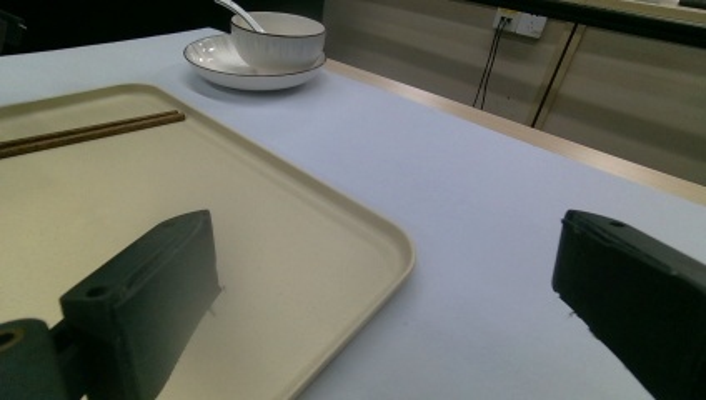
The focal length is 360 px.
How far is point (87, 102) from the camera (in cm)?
37.2
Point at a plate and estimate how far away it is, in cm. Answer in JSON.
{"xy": [212, 55], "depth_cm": 49.9}
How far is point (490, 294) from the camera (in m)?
0.233
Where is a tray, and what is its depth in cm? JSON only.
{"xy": [317, 259], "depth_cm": 23.9}
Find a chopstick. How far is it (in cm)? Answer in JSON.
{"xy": [27, 145], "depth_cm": 30.0}
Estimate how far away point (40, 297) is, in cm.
19.7
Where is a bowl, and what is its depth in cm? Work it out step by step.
Location: (283, 49)
Endpoints: (232, 37), (321, 46)
Size in the image = sqrt((321 - 232)^2 + (46 - 37)^2) = 89 px
True size: about 11.0 cm
Depth = focal length * true size / size in the image = 360 * 11.0 / 89 = 44.5 cm
